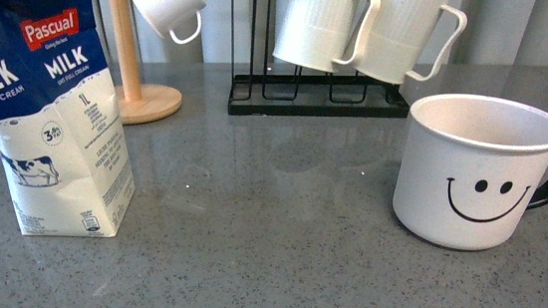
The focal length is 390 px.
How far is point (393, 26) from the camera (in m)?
0.407
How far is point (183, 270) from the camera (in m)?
0.270
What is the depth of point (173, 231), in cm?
30.6
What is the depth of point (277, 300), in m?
0.247
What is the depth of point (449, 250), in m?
0.282
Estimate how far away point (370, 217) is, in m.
0.320
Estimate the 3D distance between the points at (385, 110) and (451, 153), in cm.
29.2
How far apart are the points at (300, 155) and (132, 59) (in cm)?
24.2
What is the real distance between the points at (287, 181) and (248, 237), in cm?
9.5
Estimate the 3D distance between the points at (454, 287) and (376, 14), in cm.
29.6
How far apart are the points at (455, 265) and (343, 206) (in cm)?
9.7
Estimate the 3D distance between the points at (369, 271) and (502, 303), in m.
0.080
